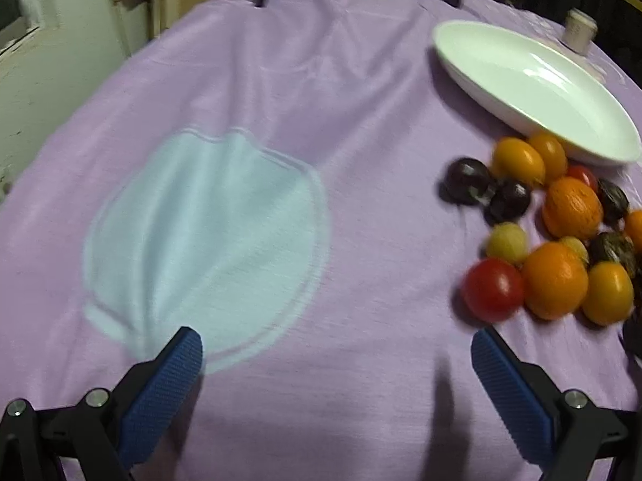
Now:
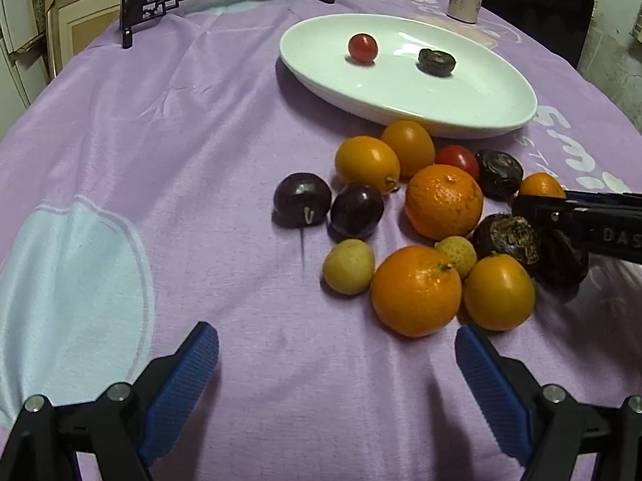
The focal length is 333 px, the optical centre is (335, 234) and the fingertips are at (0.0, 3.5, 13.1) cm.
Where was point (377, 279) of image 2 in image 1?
[528, 261]
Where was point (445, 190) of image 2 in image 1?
[579, 200]
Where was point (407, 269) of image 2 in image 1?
[557, 257]
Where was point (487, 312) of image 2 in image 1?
[597, 307]
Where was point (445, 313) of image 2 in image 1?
[576, 301]
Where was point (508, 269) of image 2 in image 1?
[618, 274]
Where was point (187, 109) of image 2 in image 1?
[344, 77]
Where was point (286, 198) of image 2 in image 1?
[459, 176]
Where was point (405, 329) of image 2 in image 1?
[541, 310]
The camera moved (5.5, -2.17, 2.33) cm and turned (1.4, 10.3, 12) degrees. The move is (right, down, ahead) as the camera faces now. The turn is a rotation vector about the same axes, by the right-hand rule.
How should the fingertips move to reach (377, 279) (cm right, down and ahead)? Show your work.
Match in image 1: (528, 261)
Lens distortion: too large to triangulate
Depth: about 13.8 cm
Right of the camera = (x - centre x) * depth / focal length = (377 - 335) * 13.8 / 333 = 1.7 cm
Down from the camera = (y - centre y) * depth / focal length = (279 - 234) * 13.8 / 333 = 1.9 cm
Offset = (right, down, depth) - fingertips = (1.7, 1.9, 13.8) - (0.0, 3.5, 13.1) = (1.7, -1.6, 0.7) cm
Would the fingertips close on that exact spot? maybe
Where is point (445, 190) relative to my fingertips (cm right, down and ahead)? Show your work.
Match in image 1: (579, 200)
Lens distortion: too large to triangulate
Depth: about 16.7 cm
Right of the camera: about 5.8 cm
Down from the camera: about -2.3 cm
Offset = (right, down, depth) - fingertips = (5.8, -2.3, 16.7) - (0.0, 3.5, 13.1) = (5.8, -5.8, 3.6) cm
Would the fingertips close on that exact spot? no
